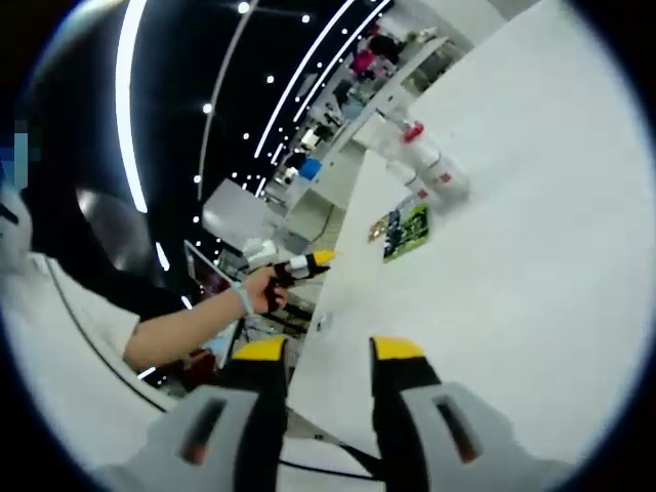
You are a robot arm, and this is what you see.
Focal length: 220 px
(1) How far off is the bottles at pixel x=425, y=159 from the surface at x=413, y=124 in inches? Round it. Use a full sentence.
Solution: distance from the surface at x=413, y=124 to the bottles at pixel x=425, y=159 is roughly 2 inches
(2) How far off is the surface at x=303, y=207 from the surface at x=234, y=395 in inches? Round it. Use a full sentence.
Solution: distance from the surface at x=234, y=395 to the surface at x=303, y=207 is roughly 150 inches
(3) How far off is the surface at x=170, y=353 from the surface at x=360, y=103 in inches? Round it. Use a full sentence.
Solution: distance from the surface at x=360, y=103 to the surface at x=170, y=353 is roughly 149 inches
